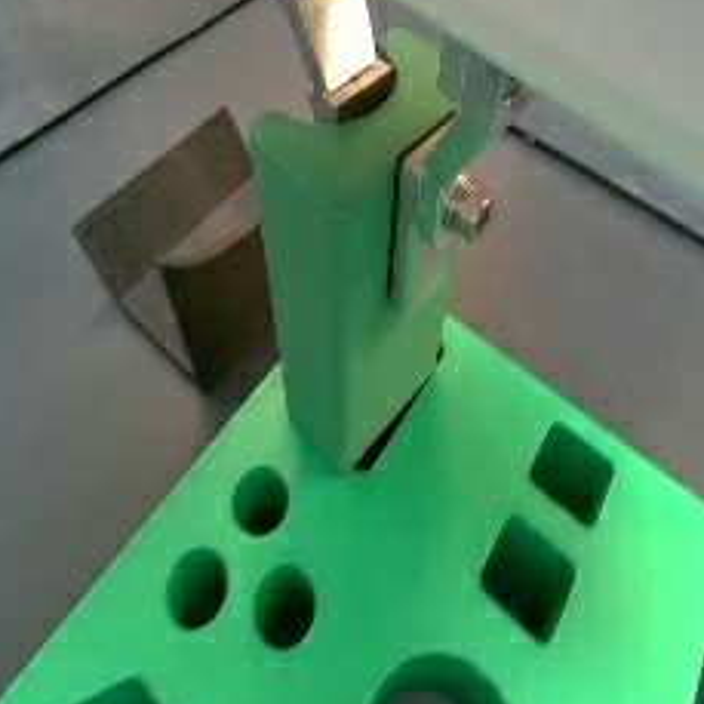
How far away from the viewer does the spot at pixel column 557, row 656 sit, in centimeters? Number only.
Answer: 15.5
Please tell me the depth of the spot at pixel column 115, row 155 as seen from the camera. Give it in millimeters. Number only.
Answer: 364
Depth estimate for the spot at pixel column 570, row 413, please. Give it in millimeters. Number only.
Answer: 197
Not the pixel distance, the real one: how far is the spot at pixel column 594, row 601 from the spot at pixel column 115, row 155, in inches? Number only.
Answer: 14.8
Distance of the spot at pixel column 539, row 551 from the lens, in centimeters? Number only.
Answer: 17.8
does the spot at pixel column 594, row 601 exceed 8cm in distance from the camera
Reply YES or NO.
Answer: YES
